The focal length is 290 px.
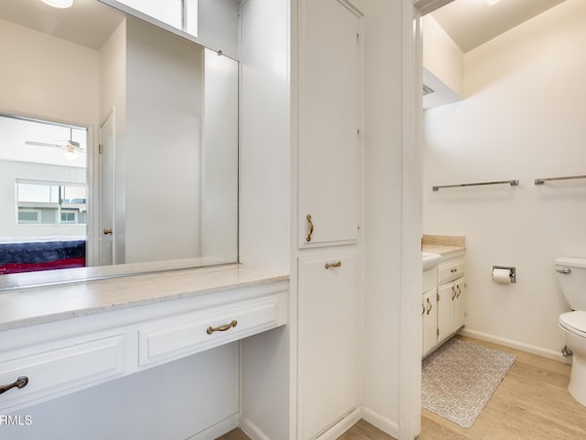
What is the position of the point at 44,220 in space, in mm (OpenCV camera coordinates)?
(-930, 0, 1068)

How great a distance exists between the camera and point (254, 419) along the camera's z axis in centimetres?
142

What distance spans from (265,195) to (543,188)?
87.9 inches

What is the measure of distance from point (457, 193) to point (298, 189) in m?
2.05

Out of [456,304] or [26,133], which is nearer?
[26,133]

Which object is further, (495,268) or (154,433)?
(495,268)

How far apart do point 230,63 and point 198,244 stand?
957mm

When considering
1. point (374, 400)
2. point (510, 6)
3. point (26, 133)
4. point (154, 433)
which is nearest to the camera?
point (26, 133)

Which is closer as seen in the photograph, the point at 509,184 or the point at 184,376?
the point at 184,376

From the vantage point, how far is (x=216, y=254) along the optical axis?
4.86ft

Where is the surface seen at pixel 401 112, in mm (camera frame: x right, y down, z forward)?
(536, -531, 1446)

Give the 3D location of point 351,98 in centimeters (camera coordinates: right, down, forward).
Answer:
(31, -64, 153)

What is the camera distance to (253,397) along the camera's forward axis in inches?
56.3

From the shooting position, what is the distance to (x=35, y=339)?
711 mm

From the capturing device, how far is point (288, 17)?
1255 mm

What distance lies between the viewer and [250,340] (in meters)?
1.44

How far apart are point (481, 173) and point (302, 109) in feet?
6.67

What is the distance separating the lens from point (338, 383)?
1.47 meters

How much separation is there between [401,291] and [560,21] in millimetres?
2411

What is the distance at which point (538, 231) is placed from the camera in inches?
89.7

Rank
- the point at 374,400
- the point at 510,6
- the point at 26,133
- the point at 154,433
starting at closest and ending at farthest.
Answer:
the point at 26,133
the point at 154,433
the point at 374,400
the point at 510,6

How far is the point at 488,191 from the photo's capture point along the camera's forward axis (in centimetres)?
251

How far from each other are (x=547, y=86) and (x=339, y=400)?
2.67 meters
